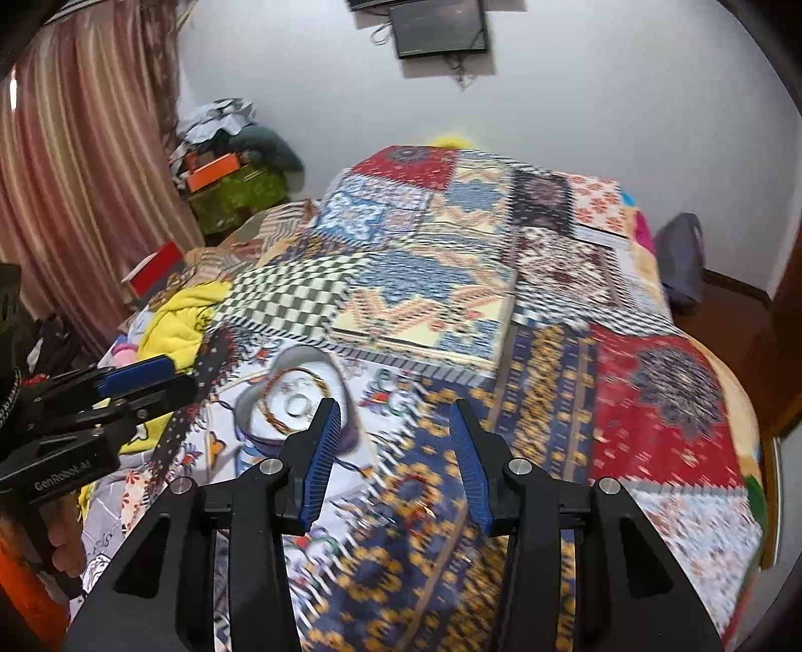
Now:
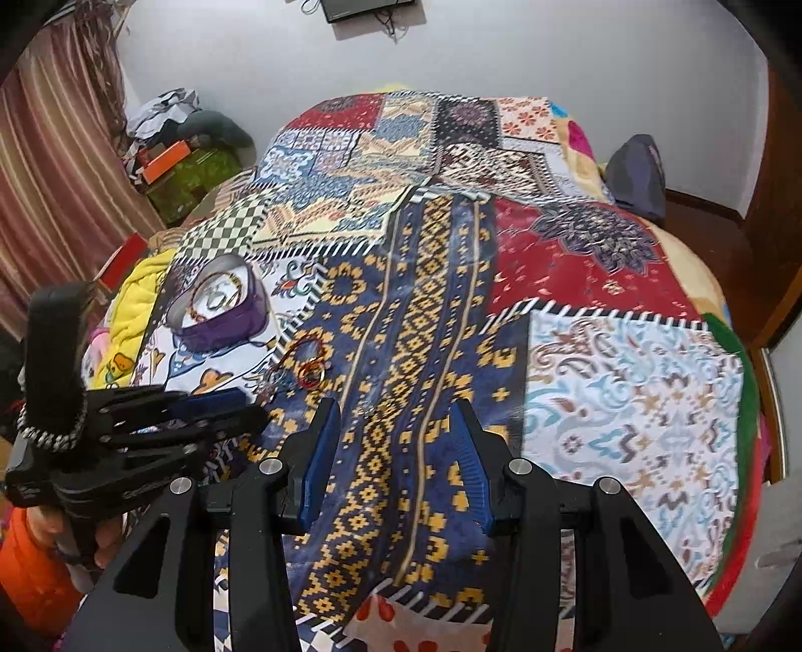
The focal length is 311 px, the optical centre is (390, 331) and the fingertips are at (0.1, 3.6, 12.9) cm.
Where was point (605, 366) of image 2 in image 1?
[678, 546]
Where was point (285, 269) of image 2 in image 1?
[374, 375]
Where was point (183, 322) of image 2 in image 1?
[254, 421]
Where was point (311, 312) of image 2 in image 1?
[410, 440]
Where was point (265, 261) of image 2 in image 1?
[347, 357]
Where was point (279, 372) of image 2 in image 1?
[379, 509]
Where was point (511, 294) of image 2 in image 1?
[613, 463]
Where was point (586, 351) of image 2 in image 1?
[667, 532]
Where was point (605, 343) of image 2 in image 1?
[680, 523]
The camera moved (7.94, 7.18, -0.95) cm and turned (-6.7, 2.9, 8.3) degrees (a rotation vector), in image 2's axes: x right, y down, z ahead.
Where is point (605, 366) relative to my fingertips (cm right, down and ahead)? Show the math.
Match in image 1: (678, 546)
Lens distortion: too large to triangulate
Depth ~ 11.3 cm
Right of the camera ~ 9.6 cm
Down from the camera ~ 1.6 cm
From the fingertips = (right, down, depth) - fingertips = (9.6, 1.6, 11.3) - (0.1, 3.6, 12.9) = (9.5, -2.0, -1.6) cm
Between the fingers? no
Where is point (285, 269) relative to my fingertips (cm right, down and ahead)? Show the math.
Match in image 1: (374, 375)
Lens distortion: too large to triangulate
Depth ~ 29.3 cm
Right of the camera ~ -10.5 cm
Down from the camera ~ -6.2 cm
From the fingertips = (right, down, depth) - fingertips = (-10.5, -6.2, 29.3) - (0.1, 3.6, 12.9) = (-10.6, -9.8, 16.4) cm
Between the fingers? no
